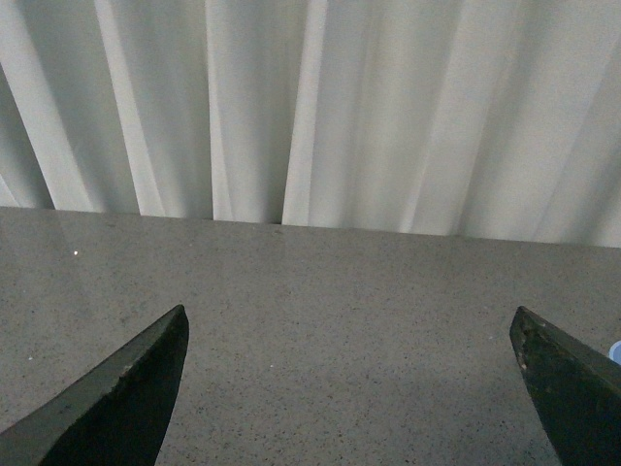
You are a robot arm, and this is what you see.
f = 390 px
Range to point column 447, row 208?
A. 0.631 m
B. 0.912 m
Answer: A
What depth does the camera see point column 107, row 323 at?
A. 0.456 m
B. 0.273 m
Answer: A
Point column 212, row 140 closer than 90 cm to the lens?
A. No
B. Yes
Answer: B
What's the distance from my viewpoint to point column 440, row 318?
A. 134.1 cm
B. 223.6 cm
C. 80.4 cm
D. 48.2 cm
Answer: D
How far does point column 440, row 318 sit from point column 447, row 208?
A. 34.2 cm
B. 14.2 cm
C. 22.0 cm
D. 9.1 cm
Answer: C
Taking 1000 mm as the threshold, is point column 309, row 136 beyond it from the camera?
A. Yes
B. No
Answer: B
